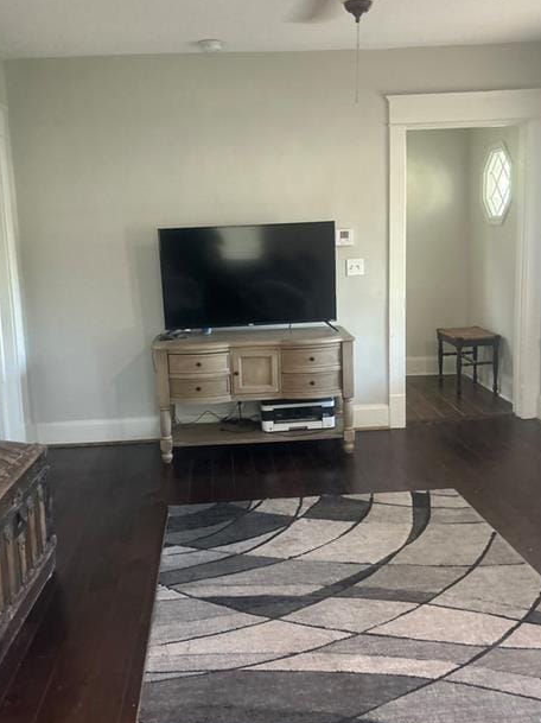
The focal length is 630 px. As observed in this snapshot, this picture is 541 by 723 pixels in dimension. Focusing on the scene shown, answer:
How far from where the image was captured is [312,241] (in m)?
4.12

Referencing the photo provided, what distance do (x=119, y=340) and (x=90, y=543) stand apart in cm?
165

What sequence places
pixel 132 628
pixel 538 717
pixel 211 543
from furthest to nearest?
1. pixel 211 543
2. pixel 132 628
3. pixel 538 717

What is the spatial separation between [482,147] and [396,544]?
3.88m

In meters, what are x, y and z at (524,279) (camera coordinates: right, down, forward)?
(1.81, -0.59, 4.54)

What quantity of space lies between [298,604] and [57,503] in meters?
1.65

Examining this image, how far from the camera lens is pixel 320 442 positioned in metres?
4.39

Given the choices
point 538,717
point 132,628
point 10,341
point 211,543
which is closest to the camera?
point 538,717

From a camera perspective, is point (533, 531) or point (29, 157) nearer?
point (533, 531)

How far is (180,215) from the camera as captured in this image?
424cm

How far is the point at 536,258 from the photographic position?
4.48 m

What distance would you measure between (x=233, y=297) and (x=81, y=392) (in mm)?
1277

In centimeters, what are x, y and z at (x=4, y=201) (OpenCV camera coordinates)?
(-168, -101, 393)

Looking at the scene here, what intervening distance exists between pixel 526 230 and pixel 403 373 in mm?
1317

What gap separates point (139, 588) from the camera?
2.67 meters

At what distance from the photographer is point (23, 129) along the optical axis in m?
4.05

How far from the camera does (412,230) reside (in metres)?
5.85

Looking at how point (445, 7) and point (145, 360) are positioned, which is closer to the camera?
point (445, 7)

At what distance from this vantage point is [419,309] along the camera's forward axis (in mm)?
5986

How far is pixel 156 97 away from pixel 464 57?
2077 millimetres

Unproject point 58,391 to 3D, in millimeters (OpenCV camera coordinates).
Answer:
(-1473, 205, 4379)

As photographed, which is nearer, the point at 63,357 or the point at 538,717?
the point at 538,717

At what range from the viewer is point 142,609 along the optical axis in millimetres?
2524
